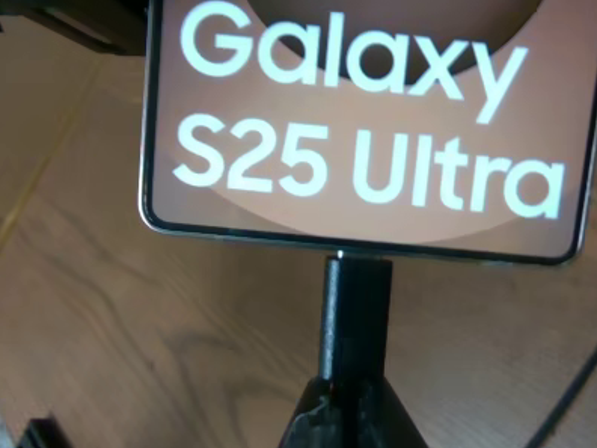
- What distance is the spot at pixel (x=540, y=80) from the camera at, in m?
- The depth is 0.078m.
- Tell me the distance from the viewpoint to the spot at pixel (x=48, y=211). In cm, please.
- Its depth is about 77.4cm.
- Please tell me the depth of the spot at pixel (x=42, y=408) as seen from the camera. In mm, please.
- Its depth is about 601mm.
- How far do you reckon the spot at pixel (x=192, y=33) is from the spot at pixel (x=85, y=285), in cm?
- Straight line: 61.7cm.
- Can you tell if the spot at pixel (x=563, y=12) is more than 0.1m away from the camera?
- No.
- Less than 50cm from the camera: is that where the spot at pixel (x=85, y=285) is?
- No.
